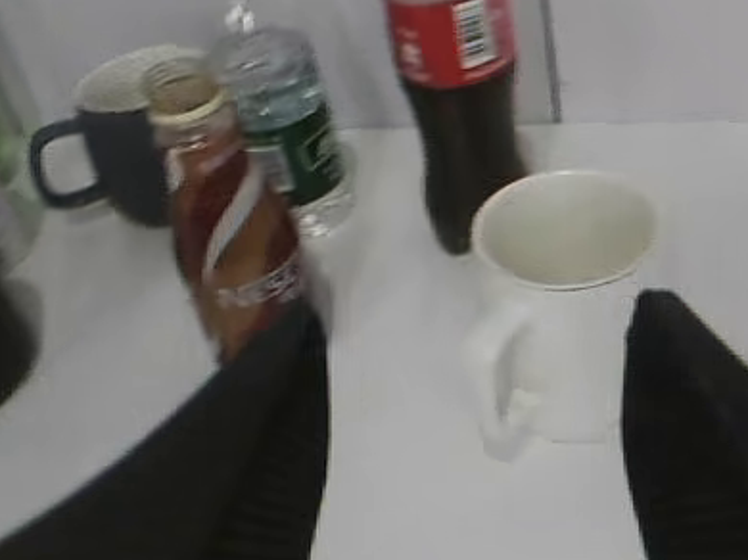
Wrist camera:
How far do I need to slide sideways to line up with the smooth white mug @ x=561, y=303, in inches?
1.4 inches to the right

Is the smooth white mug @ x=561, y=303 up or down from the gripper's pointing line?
down

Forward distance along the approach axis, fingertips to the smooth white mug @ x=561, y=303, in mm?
210 millimeters

